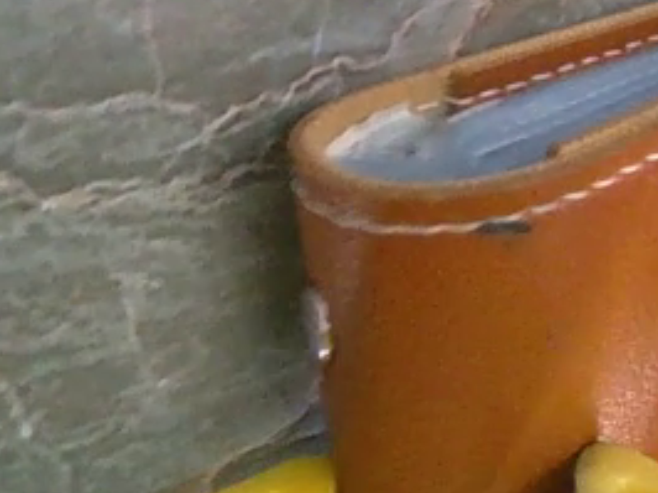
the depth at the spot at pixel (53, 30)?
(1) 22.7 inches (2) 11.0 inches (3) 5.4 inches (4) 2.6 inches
(4) 2.6 inches
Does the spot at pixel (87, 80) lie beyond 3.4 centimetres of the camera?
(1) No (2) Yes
(2) Yes
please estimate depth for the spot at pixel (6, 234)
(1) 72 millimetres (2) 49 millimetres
(1) 72 millimetres
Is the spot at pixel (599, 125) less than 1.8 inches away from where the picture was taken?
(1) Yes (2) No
(2) No
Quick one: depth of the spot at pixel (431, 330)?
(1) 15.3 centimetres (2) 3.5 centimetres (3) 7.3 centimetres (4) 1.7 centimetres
(3) 7.3 centimetres
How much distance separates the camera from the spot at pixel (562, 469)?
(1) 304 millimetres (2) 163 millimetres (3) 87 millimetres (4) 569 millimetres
(3) 87 millimetres
